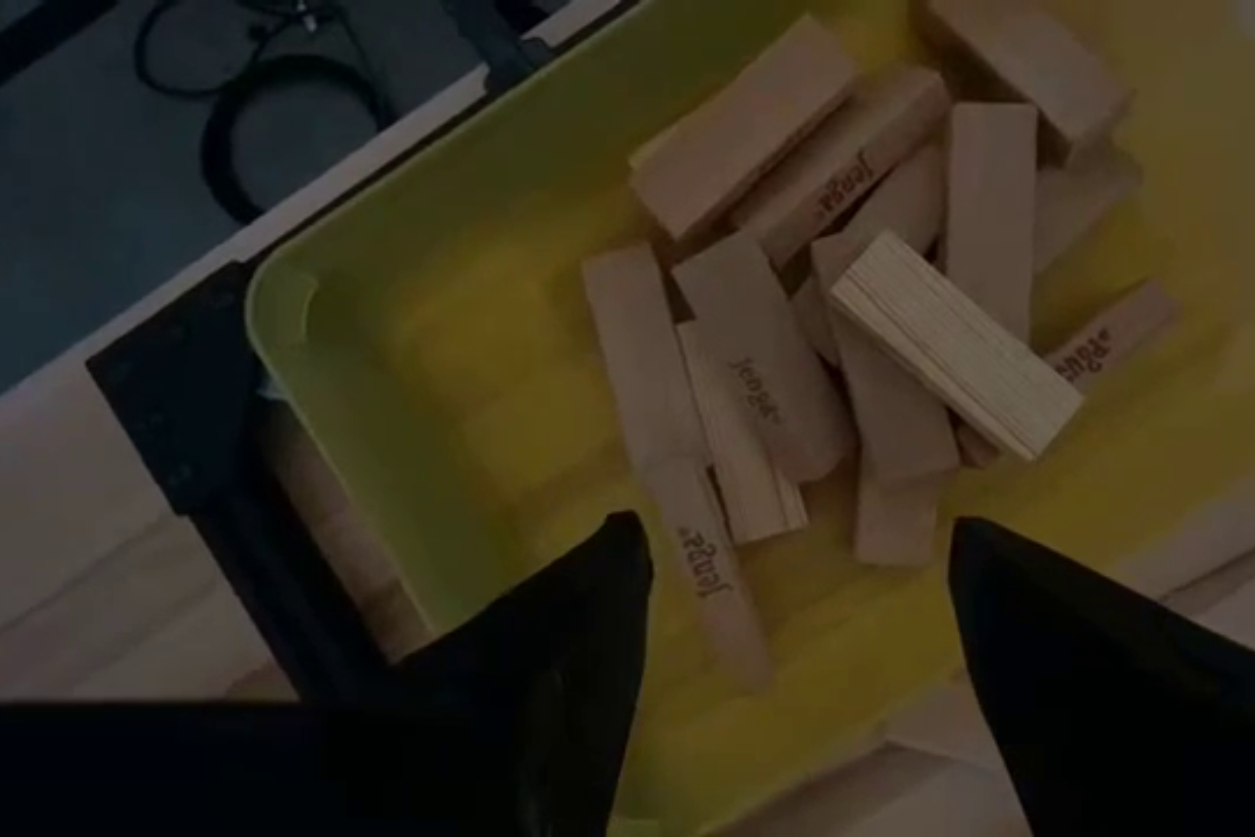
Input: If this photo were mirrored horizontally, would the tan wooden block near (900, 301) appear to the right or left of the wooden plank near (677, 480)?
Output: left
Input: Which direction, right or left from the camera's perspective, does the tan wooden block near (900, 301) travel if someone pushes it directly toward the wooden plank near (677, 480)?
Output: left
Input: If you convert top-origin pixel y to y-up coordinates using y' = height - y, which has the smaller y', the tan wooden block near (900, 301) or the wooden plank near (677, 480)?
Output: the wooden plank
